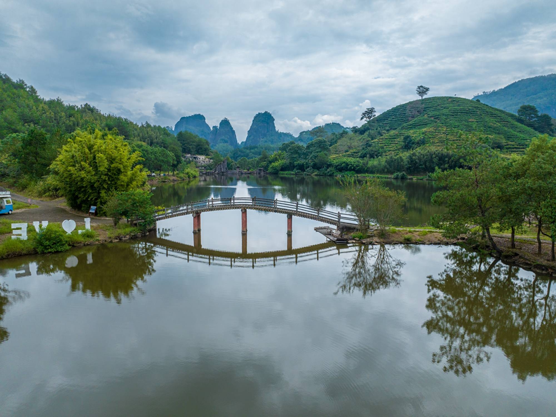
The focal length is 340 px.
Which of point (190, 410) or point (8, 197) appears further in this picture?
point (8, 197)

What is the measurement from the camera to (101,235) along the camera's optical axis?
20.5 metres

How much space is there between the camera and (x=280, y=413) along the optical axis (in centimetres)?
727

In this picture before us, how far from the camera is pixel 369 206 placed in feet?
71.3

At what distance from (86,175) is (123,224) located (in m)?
5.16

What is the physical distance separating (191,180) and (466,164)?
65.7m

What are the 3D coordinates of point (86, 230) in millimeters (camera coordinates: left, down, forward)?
(11244, 1278, 20000)

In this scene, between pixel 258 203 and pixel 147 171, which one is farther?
pixel 147 171

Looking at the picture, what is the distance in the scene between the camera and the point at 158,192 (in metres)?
49.8

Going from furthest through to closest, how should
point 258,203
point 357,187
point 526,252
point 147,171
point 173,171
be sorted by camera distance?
point 173,171, point 147,171, point 258,203, point 357,187, point 526,252

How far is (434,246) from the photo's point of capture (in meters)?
21.0

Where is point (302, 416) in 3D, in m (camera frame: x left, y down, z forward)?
(-0.51, 4.38, 7.20)

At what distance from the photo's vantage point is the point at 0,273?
15133 millimetres

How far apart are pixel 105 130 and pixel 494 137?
84535 mm

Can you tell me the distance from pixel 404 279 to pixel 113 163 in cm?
2105

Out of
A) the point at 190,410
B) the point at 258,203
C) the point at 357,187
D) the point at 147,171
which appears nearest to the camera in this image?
the point at 190,410

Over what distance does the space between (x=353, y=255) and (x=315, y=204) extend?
770 inches

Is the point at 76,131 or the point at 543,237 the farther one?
the point at 76,131

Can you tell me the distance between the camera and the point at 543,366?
9352mm

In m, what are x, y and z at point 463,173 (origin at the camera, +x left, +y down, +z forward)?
(-10.22, -1.92, 18.78)

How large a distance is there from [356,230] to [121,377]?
16917mm

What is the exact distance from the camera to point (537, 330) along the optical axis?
37.4ft

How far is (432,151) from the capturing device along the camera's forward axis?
69938 mm
